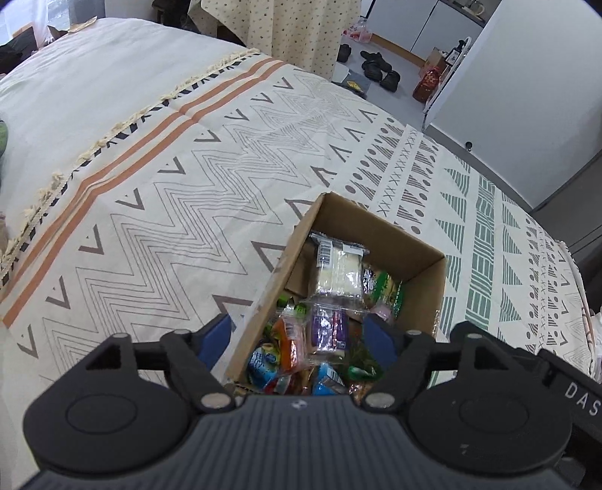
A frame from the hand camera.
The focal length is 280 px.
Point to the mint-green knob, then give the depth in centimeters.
I don't see any mint-green knob in this image.
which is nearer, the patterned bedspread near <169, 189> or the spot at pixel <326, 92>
the patterned bedspread near <169, 189>
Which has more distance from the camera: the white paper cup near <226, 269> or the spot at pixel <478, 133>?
This image doesn't seem to have a white paper cup in it.
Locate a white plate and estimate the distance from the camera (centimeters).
I don't see a white plate.
